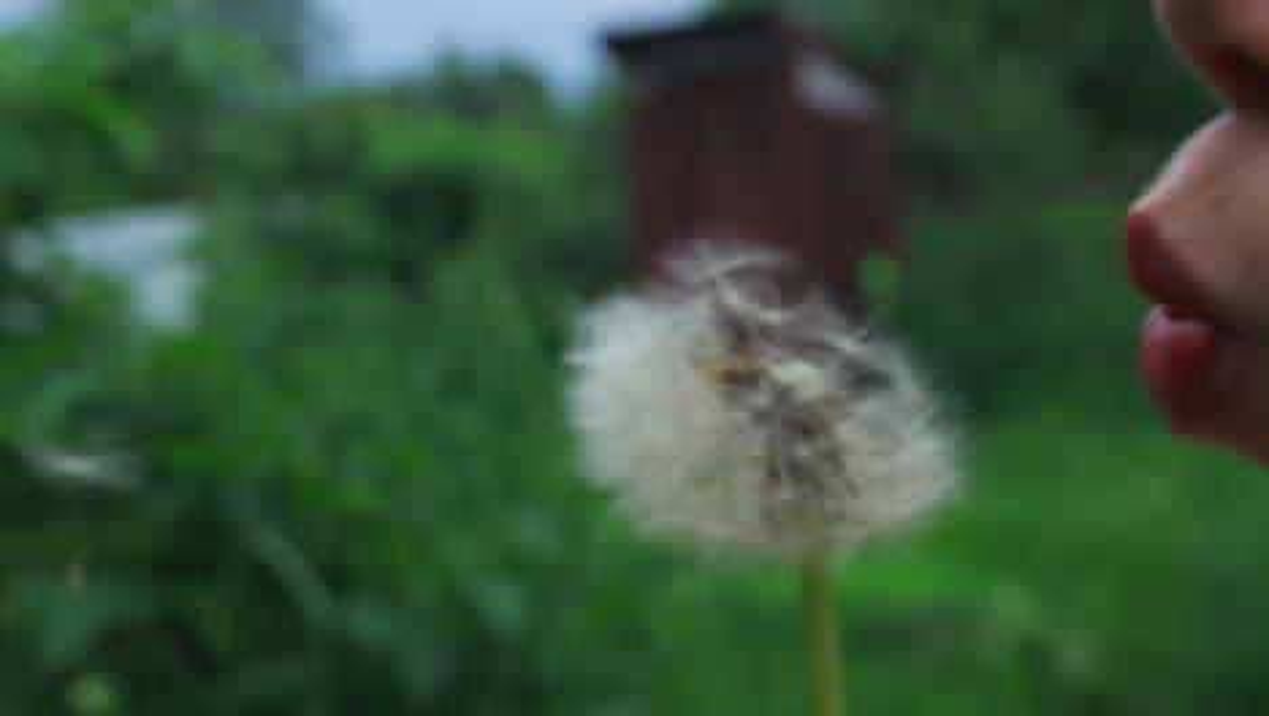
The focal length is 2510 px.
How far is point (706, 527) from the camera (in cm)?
30.5
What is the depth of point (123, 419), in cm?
45.5
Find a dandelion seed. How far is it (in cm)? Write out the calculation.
Position in the image: (752, 413)
Endpoints: (576, 345), (947, 492)
Size in pixels = sqrt((947 - 576)**2 + (492 - 345)**2) = 399 px
Actual size ~ 4.9 cm
Depth = focal length * actual size / size in pixels = 2510 * 4.9 / 399 = 30.8 cm
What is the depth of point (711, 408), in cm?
30.8
